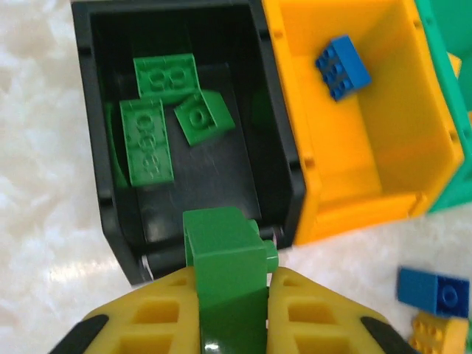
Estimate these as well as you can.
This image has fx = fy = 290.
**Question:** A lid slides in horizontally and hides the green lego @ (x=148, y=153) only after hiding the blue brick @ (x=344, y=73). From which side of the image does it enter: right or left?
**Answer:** Right.

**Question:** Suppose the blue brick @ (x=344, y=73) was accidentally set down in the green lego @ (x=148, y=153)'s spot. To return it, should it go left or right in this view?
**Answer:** Right.

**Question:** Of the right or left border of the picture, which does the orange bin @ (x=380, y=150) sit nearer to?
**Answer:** Right.

